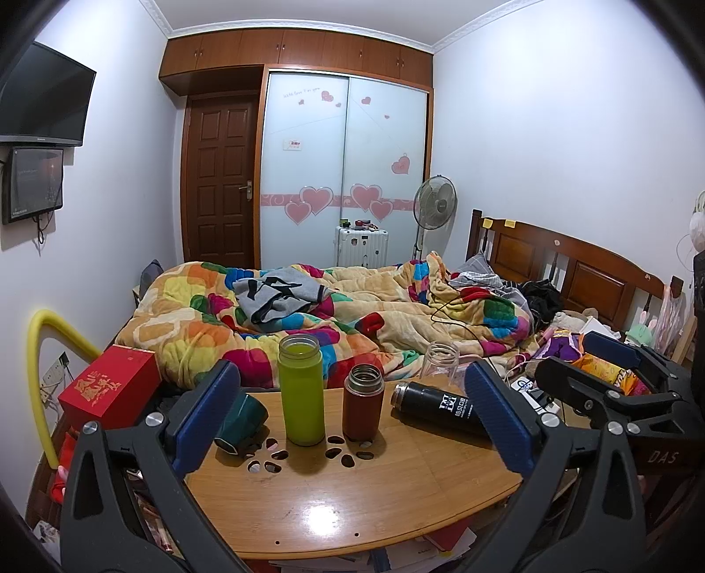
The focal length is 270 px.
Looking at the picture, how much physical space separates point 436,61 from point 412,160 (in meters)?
1.112

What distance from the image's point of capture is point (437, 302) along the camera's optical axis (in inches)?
41.04

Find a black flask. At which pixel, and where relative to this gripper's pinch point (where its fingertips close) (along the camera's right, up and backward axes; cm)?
[434,407], offset (13.5, -16.8, -27.1)

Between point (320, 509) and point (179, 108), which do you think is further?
point (179, 108)

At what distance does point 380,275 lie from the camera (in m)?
1.282

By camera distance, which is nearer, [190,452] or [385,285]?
[190,452]

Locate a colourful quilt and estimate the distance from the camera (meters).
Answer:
[309,318], 0.863 meters

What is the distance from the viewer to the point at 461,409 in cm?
38.3

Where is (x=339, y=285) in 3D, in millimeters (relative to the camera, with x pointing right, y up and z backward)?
(-63, -6, -1258)

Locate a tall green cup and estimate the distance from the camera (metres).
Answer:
(301, 388), 0.330 metres

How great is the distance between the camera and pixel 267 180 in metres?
2.044

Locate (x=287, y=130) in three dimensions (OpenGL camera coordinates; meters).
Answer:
(-0.544, 1.265, -1.929)

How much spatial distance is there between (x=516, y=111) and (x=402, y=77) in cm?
122.1

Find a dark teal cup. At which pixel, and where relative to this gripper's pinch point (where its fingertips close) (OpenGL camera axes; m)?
(240, 421), offset (-0.162, -0.164, -0.202)

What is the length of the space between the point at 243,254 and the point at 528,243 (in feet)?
8.490

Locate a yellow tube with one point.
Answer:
(33, 353)

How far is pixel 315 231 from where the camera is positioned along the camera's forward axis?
228.5 centimetres

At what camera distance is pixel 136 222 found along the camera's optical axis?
1.580 metres

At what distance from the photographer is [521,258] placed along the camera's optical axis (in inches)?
53.20

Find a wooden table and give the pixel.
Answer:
(335, 498)

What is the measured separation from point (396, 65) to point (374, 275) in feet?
6.725

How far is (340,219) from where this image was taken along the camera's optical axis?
2289mm

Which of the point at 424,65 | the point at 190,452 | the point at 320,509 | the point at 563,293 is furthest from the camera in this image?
the point at 424,65
